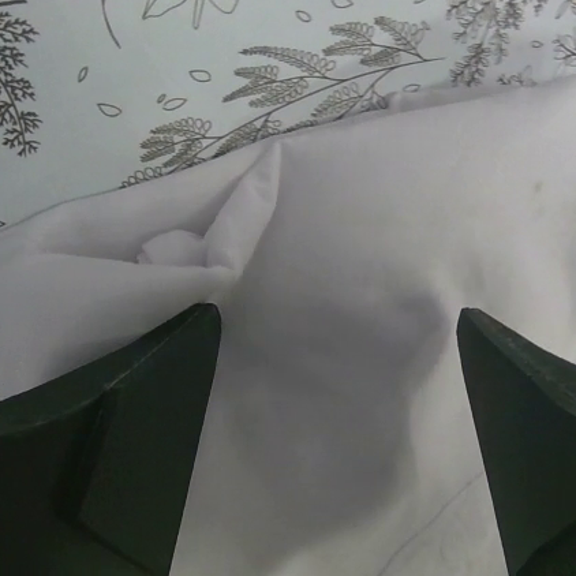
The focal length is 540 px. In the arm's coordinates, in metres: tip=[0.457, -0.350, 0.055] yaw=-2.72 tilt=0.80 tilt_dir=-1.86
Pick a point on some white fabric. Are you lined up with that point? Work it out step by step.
White fabric: at (341, 242)
Where the gripper would land if it went straight down: (315, 304)
Offset right in the image ≈ 0.010 m
Offset up in the image ≈ 0.017 m
Image right, in the arm's axes = (cos(yaw), sin(yaw)) = (cos(-2.72), sin(-2.72)) = (-0.912, -0.409)
Image up, in the arm's axes = (-sin(yaw), cos(yaw)) = (0.409, -0.912)
Move = offset right * image right + offset up * image up = 0.010 * (-0.912, -0.409) + 0.017 * (0.409, -0.912) = (-0.002, -0.020) m
New position = tip + move = (0.457, -0.350) + (-0.002, -0.020) = (0.455, -0.370) m
Length of the move = sqrt((-0.002)^2 + (-0.020)^2) = 0.02010 m
Lined up (within 0.02 m)? 0.02010 >= 0.02, so no
